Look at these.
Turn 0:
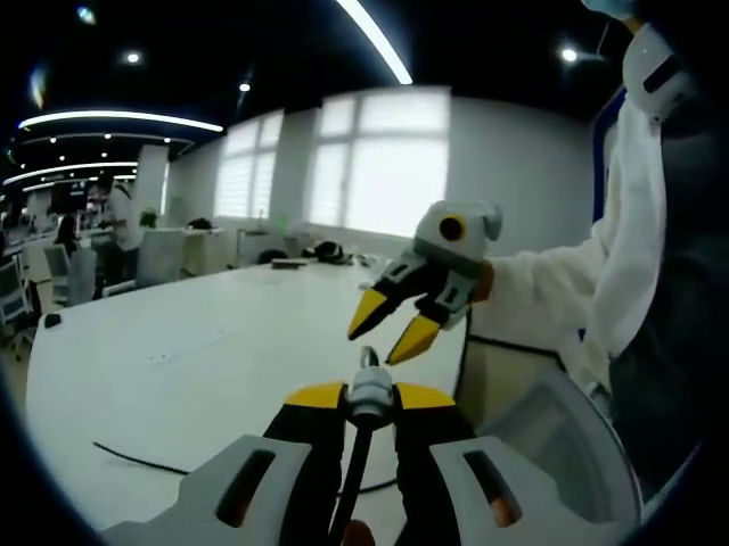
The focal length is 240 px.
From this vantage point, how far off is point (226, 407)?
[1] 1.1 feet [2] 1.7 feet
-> [1]
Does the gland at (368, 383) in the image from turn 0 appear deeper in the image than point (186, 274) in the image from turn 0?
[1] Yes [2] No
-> [2]
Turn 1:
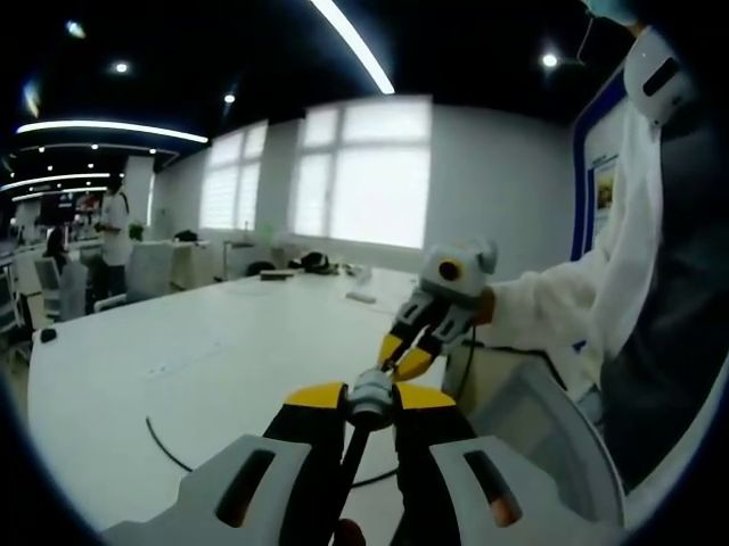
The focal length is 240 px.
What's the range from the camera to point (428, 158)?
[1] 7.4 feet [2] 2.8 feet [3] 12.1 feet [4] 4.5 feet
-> [1]
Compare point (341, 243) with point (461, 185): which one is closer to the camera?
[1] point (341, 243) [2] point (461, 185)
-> [2]
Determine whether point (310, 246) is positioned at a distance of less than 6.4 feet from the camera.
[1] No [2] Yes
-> [1]
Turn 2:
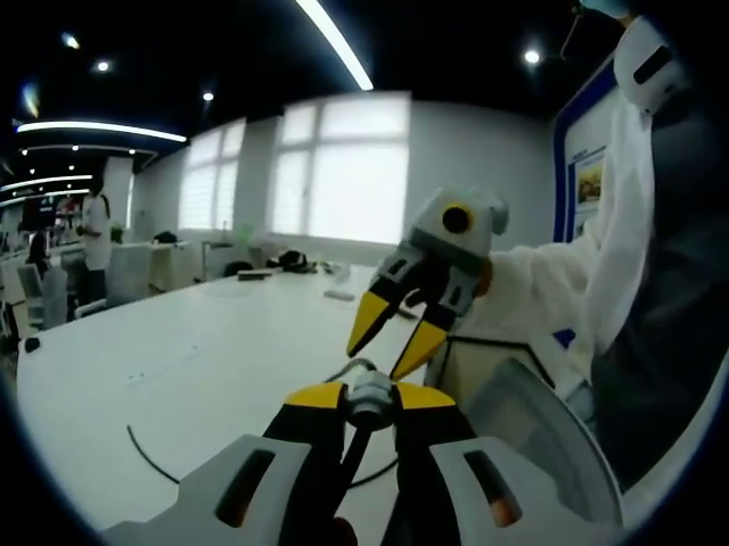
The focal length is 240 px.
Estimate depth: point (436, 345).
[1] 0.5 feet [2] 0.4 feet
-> [1]
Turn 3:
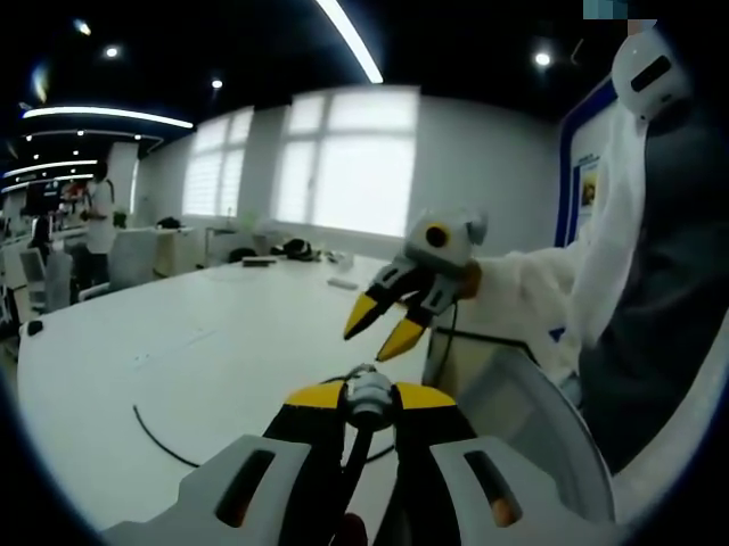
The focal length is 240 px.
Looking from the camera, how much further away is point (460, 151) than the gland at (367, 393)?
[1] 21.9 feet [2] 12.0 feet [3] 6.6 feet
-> [3]
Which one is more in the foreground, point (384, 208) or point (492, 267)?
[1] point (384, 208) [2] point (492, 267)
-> [2]
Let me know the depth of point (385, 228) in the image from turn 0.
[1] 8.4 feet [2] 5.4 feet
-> [1]
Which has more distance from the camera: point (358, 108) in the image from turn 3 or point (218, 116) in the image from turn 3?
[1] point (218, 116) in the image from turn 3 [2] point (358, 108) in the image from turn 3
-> [1]
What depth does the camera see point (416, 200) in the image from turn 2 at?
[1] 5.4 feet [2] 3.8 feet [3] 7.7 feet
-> [3]
